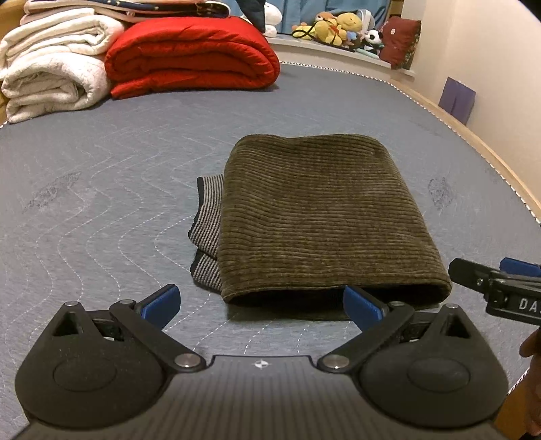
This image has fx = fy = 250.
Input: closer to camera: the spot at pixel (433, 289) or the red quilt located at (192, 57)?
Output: the spot at pixel (433, 289)
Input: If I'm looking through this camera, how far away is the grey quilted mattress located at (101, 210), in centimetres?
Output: 33.1 centimetres
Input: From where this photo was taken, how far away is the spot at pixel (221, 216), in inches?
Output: 10.4 inches
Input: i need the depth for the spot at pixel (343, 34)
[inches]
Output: 44.6 inches
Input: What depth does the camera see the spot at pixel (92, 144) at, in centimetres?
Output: 46.5 centimetres
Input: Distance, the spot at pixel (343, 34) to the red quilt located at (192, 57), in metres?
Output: 1.077 metres
